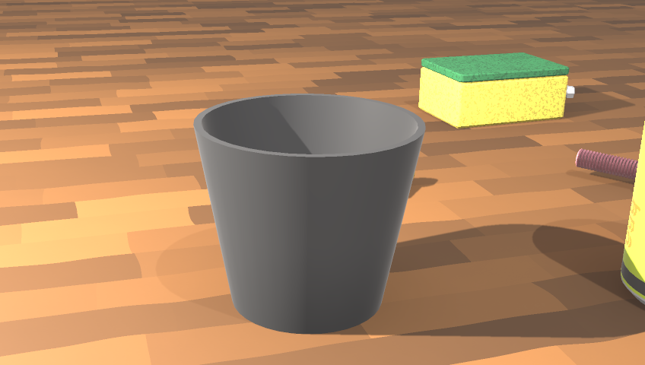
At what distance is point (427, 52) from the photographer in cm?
87.2

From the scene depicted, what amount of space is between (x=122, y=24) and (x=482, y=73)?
1.845 ft

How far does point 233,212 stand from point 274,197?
22 millimetres

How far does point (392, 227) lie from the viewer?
0.315m

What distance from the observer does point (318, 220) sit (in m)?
0.293

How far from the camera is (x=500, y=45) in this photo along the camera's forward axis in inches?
36.36

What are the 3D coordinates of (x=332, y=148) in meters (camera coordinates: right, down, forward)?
(0.005, -0.015, 0.365)

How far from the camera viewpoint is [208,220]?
0.425 metres

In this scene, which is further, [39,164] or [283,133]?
[39,164]

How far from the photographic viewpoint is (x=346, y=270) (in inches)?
12.10

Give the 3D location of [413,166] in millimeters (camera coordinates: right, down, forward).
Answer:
(35, -6, 312)

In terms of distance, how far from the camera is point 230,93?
2.248ft

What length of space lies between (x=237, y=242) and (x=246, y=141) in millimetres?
60

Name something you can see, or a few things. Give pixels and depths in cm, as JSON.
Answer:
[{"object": "sponge", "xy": [492, 89], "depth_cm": 59.5}]

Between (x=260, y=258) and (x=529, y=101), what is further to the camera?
(x=529, y=101)

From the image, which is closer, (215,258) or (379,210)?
(379,210)

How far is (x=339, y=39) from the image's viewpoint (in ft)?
3.066

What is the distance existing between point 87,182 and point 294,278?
214mm
